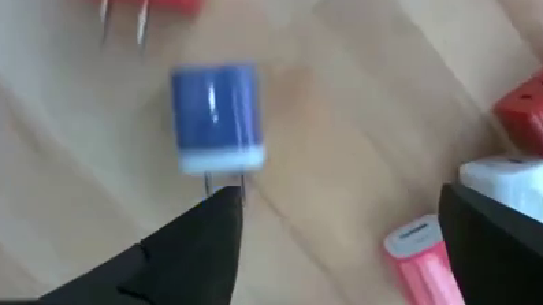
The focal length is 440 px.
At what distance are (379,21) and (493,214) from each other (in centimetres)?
10.7

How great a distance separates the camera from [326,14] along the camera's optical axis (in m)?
0.17

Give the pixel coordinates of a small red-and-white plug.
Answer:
(430, 274)

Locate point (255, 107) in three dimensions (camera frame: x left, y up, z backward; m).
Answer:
(0.005, 0.015, -0.150)

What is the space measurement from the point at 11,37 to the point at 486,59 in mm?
182

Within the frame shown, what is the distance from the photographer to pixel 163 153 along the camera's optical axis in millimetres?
177

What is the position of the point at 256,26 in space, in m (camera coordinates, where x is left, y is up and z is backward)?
(0.005, 0.048, -0.169)

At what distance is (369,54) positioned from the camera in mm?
171

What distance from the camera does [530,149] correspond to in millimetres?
165

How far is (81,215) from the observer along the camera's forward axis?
180 mm

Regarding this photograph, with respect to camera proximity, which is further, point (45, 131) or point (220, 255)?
point (45, 131)

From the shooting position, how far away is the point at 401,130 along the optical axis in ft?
0.58

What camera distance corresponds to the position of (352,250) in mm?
185

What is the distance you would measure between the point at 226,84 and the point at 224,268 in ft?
0.23

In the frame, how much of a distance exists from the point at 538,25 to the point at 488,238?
5.20 inches

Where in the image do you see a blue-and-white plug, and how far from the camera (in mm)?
(216, 115), 146 mm

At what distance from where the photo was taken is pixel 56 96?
17.2cm

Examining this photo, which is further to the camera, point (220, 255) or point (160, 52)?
point (160, 52)
